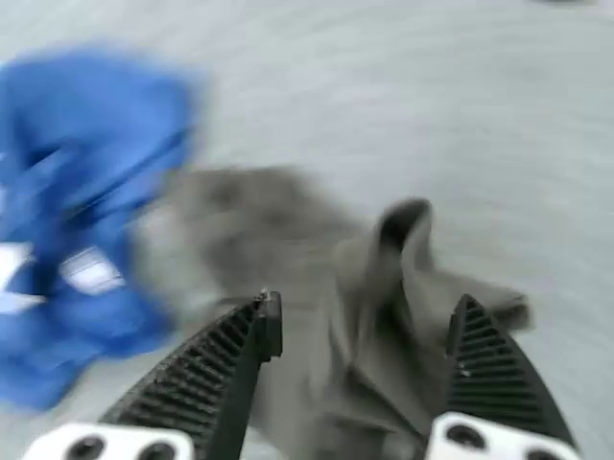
At what distance from the camera does point (212, 82) appear (inches)?
Roughly 12 in.
how far away is point (176, 129) from the camera in this shot
Report lengths in inches.
Roughly 12 in.
I want to know how far point (452, 60) is from the camera. Report lengths in inches.
Roughly 14 in.
does point (274, 230) sit closer to the lens than point (594, 39) does
Write 1 for yes and 0 for no.
1
What is the distance between the camera and point (82, 73) (inches)?
Roughly 12 in.
Give me the range from the camera to point (157, 295). Report lengths in inches.
Roughly 11 in.
